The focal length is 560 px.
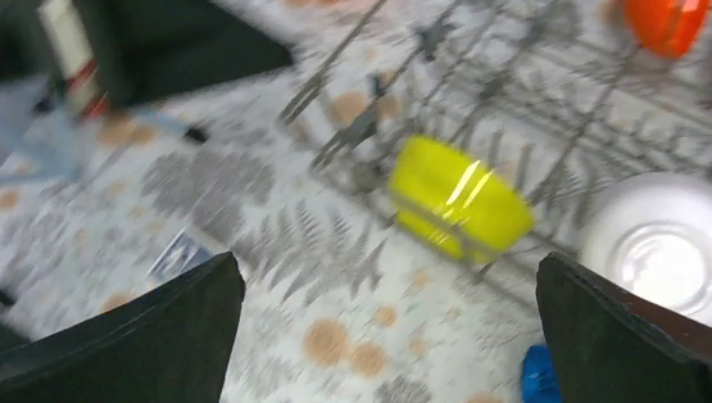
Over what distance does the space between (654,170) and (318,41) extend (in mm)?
373

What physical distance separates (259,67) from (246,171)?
0.35 meters

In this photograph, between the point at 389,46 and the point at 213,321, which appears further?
the point at 389,46

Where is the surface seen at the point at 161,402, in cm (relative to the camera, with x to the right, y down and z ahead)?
(-3.5, 3.6, 10.2)

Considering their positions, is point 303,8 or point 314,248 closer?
point 314,248

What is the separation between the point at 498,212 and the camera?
0.36 m

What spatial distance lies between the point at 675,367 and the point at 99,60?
201 millimetres

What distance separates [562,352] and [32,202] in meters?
0.66

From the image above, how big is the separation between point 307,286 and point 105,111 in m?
0.32

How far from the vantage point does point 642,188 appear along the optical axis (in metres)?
0.34

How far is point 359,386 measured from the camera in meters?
0.46

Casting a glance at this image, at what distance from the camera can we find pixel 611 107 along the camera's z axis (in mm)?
498

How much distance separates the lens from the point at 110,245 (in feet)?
1.92

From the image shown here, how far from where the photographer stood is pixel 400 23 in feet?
1.98

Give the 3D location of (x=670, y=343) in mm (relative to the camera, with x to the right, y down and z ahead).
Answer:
(48, 22, 81)

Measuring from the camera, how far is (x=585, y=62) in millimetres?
524

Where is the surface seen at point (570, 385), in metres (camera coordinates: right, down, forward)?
(0.047, 0.041, 0.120)

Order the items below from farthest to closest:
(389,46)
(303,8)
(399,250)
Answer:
(303,8) → (389,46) → (399,250)

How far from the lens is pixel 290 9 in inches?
25.85

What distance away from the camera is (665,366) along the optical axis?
3.04 inches

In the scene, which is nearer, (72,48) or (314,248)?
(72,48)

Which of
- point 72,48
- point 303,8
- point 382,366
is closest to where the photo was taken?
point 72,48

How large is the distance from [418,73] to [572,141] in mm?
172
